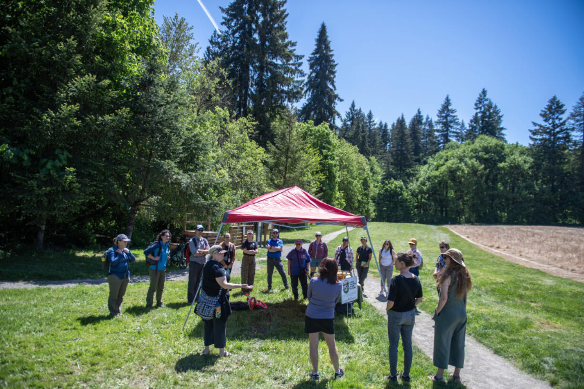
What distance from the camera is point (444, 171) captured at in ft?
209

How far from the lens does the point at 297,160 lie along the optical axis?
29.9 m

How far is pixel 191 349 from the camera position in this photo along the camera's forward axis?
6.04m

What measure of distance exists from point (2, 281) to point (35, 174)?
11.9 ft

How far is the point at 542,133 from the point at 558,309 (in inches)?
2404

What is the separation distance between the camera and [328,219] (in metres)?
8.50

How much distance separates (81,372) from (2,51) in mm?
13115

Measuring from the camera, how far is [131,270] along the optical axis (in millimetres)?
13477

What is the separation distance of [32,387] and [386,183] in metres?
70.7

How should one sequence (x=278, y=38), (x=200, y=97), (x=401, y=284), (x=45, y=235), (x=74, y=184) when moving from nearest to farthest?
(x=401, y=284) → (x=74, y=184) → (x=45, y=235) → (x=200, y=97) → (x=278, y=38)

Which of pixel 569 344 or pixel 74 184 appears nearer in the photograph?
pixel 569 344

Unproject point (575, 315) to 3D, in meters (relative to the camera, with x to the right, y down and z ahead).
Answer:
(8.35, 3.56, 9.56)

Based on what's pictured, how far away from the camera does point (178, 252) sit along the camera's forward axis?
48.4 feet

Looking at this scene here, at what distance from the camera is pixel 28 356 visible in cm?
516

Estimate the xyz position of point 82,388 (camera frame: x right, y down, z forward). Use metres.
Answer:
(-2.94, 2.72, 4.56)

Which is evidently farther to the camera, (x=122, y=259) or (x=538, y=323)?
(x=538, y=323)

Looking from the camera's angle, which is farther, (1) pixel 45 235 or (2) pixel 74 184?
(1) pixel 45 235

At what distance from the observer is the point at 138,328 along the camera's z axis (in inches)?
265

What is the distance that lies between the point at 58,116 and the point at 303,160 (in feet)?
68.8

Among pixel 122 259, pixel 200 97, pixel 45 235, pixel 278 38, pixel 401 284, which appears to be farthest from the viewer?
pixel 278 38

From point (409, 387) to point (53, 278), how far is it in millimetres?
11747

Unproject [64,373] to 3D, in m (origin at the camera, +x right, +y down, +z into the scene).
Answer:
(-3.42, 2.69, 4.88)

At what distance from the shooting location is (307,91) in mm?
53281
